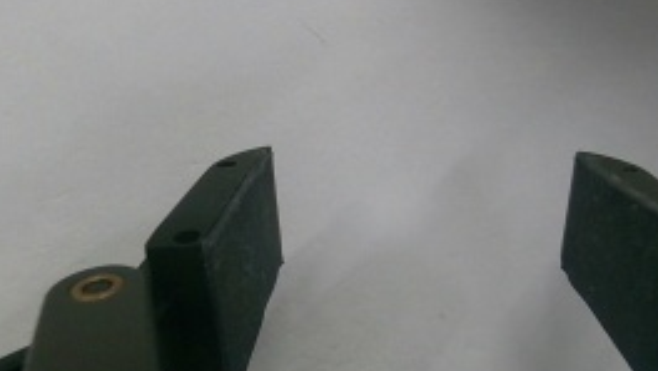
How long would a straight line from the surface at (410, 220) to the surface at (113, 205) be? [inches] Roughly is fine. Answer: 3 in or so.
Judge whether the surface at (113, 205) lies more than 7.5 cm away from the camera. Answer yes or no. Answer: Yes.
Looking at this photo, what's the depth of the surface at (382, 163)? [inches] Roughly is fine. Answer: Roughly 6 in.
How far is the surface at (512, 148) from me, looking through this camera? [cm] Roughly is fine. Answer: 14 cm or so.
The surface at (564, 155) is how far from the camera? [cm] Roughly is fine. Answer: The depth is 14 cm.
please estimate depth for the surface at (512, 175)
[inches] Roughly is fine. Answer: About 6 in from the camera.
